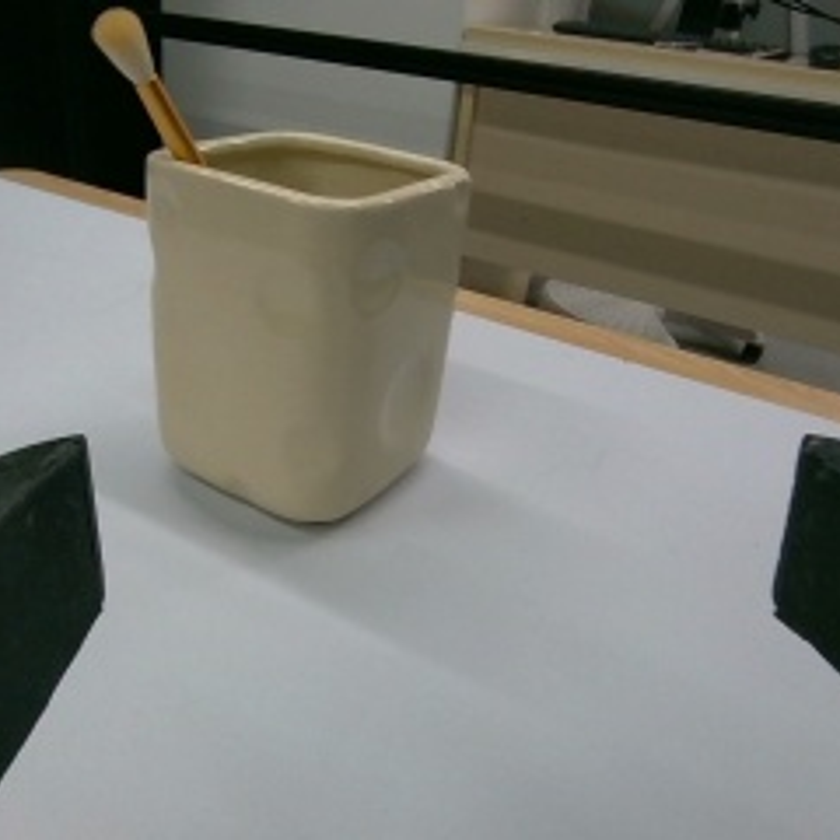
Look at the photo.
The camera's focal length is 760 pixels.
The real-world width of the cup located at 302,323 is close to 91 mm.
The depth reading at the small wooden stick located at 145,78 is 199 mm.
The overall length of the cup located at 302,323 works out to 134 mm.
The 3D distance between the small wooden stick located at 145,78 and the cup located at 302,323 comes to 76 mm.
